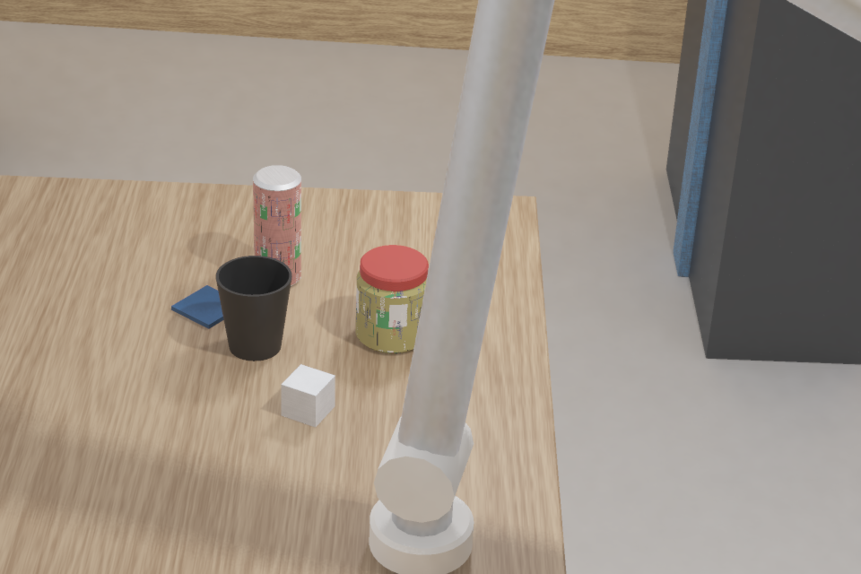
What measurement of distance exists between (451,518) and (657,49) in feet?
9.552

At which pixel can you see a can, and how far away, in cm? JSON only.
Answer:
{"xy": [278, 216], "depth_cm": 192.4}

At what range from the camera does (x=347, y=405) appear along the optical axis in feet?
5.910

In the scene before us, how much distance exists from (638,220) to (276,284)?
1.939 m

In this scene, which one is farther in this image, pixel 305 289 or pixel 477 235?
pixel 305 289

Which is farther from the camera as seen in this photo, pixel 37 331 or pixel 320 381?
pixel 37 331

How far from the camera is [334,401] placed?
179.3 centimetres

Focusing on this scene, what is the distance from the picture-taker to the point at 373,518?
1.602m

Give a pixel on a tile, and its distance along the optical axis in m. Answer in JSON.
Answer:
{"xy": [201, 307], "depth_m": 1.933}

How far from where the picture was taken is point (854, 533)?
288.4cm

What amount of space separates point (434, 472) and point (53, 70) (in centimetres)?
289.6

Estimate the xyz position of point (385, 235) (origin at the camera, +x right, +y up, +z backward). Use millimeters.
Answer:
(-54, 61, -2087)

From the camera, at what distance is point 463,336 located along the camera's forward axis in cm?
146.1

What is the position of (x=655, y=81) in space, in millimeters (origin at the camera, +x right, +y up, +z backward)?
(545, 500, -4274)

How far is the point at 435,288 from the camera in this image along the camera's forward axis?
1.444m

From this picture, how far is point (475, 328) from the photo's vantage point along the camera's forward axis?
1463mm

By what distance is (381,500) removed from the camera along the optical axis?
155.5 centimetres

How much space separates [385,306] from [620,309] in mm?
1628

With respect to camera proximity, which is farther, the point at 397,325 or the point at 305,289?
the point at 305,289
